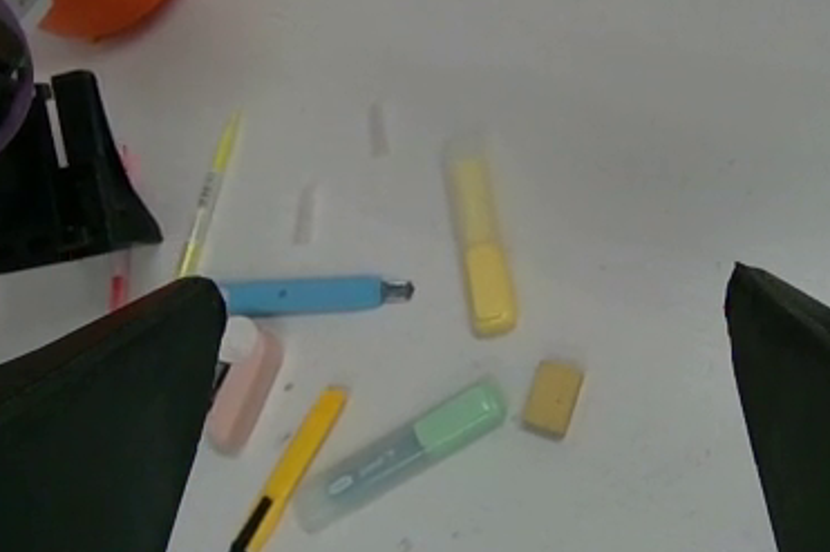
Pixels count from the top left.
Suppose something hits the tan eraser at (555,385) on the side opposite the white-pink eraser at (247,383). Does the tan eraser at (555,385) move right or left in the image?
left
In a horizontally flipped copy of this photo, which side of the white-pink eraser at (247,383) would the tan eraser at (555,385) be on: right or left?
left
